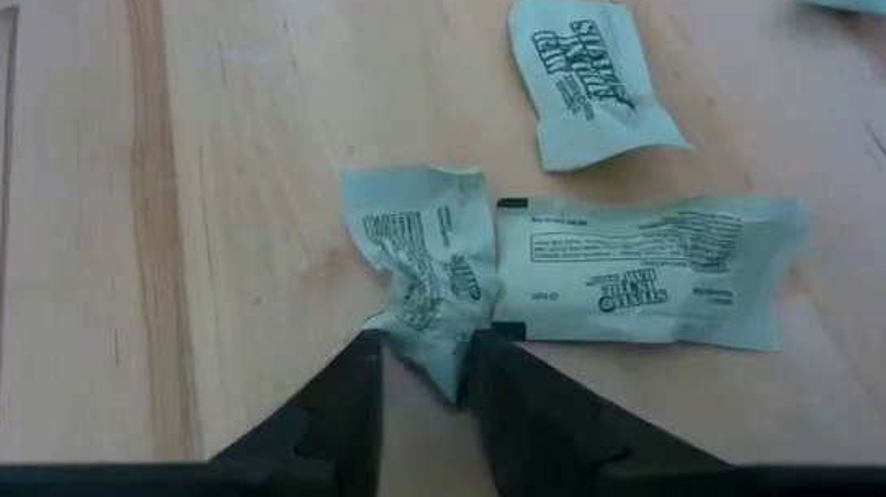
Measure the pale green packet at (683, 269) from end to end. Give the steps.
True size ~ 6.0 cm
Opposite edges: (499, 264), (783, 273)
Size in pixels = sqrt((783 - 499)**2 + (273 - 264)**2) = 284 px
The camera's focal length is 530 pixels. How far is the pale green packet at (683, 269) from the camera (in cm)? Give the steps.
Distance = focal length * true size / size in pixels = 530 * 6.0 / 284 = 11.2 cm
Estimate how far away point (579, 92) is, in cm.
12.3
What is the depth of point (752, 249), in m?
0.109
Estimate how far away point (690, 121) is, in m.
0.129
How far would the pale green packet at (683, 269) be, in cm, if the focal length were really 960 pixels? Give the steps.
Distance = focal length * true size / size in pixels = 960 * 6.0 / 284 = 20.3 cm
